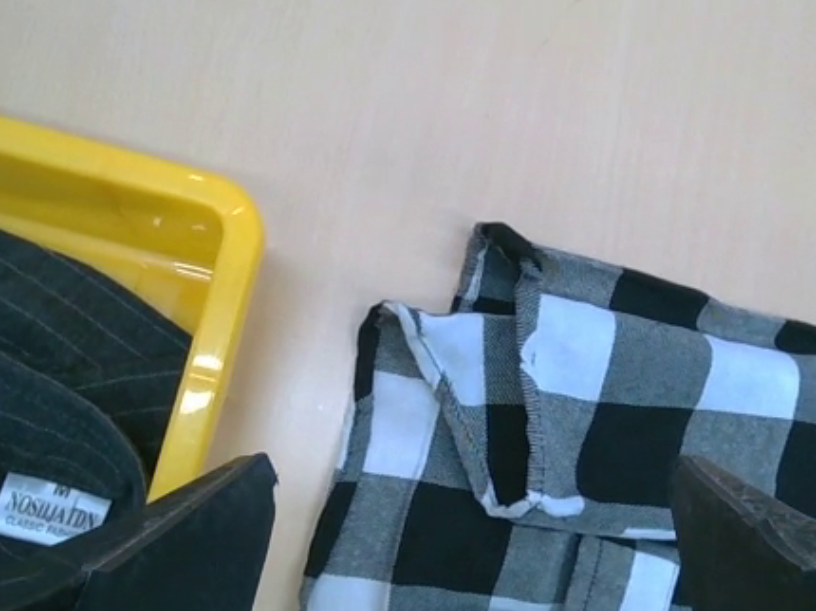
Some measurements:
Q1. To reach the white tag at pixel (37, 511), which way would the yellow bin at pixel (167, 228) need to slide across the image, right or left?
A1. Left.

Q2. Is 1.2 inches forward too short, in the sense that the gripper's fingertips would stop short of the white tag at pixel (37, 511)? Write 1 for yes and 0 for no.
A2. 1

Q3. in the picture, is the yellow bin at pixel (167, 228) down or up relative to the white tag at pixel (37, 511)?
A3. Up.

